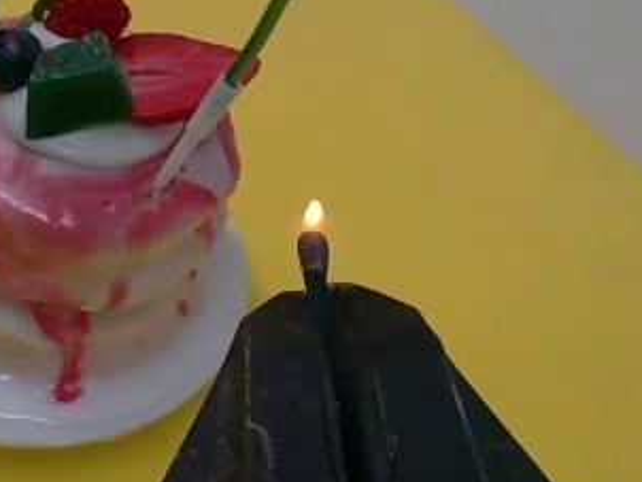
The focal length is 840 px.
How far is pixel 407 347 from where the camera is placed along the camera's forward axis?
0.08 metres

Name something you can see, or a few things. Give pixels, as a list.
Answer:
- lit match (313, 247)

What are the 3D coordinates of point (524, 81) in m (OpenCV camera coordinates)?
(0.096, -0.076, 0.404)

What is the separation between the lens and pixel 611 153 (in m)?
0.39

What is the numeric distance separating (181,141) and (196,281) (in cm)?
5.5

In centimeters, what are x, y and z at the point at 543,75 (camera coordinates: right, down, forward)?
(11.1, -8.4, 43.0)

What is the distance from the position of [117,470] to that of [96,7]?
0.12 m

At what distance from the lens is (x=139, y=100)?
18.4cm

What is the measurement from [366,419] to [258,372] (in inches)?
0.42

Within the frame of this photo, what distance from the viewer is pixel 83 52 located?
6.89 inches

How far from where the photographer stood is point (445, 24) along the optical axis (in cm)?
41.7

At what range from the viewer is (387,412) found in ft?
0.23

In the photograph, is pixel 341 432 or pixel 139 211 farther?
pixel 139 211

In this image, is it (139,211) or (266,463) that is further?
(139,211)

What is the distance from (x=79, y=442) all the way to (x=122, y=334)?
0.03 metres

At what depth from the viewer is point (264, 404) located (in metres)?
0.07

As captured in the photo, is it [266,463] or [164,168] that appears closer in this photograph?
[266,463]

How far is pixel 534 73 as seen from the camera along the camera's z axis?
1.359 ft
